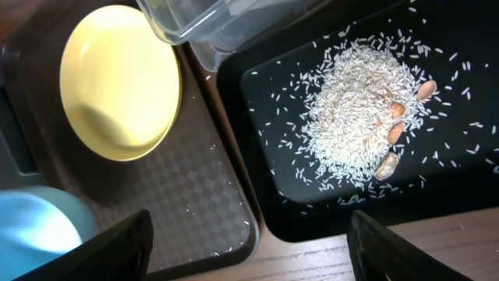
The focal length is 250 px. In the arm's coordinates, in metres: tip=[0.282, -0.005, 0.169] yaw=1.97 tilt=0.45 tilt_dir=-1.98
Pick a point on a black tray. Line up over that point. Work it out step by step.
Black tray: pixel (451, 194)
Where the gripper would land: (302, 156)
Gap right in the image ≈ 0.128 m
Gap up in the image ≈ -0.026 m
Image right, in the arm's axes = (cos(yaw), sin(yaw)) = (cos(1.97), sin(1.97)) = (-0.389, 0.921)
Image up, in the arm's axes = (-sin(yaw), cos(yaw)) = (-0.921, -0.389)
Move = gap right × image right + gap up × image up = 0.128 × (-0.389, 0.921) + (-0.026) × (-0.921, -0.389) = (-0.026, 0.128) m
Target = tip + move = (0.282, -0.005) + (-0.026, 0.128) = (0.256, 0.123) m
Distance to move = √((-0.026)² + 0.128²) = 0.131 m
Already lined up (within 0.02 m)? 0.131 ≥ 0.02, so no
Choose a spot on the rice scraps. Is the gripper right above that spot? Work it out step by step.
Rice scraps: pixel (352, 109)
Where the gripper would land: (302, 156)
Gap right in the image ≈ 0.045 m
Gap up in the image ≈ 0.047 m
Image right, in the arm's axes = (cos(yaw), sin(yaw)) = (cos(1.97), sin(1.97)) = (-0.389, 0.921)
Image up, in the arm's axes = (-sin(yaw), cos(yaw)) = (-0.921, -0.389)
Move = gap right × image right + gap up × image up = 0.045 × (-0.389, 0.921) + 0.047 × (-0.921, -0.389) = (-0.061, 0.023) m
Target = tip + move = (0.282, -0.005) + (-0.061, 0.023) = (0.221, 0.018) m
Distance to move = √((-0.061)² + 0.023²) = 0.065 m
Lined up (within 0.02 m)? 0.065 ≥ 0.02, so no
